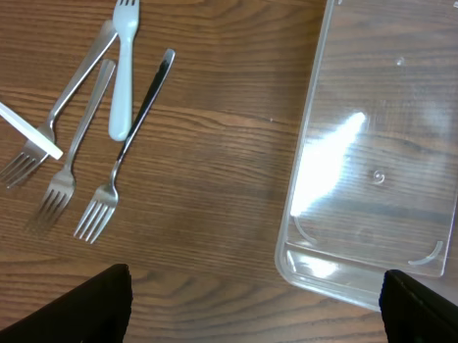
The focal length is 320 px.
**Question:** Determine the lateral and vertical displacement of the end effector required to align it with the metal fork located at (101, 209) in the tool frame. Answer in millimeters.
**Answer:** Shift 151 mm left and 99 mm down.

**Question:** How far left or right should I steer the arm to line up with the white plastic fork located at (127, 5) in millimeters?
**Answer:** Best guess: 132 mm left.

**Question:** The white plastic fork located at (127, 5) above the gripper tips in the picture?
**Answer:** Yes.

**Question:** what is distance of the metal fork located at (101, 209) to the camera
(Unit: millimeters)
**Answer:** About 306 mm.

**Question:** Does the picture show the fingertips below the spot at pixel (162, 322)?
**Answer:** No.

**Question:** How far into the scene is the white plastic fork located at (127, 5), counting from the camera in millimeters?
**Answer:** Somewhere near 319 mm.

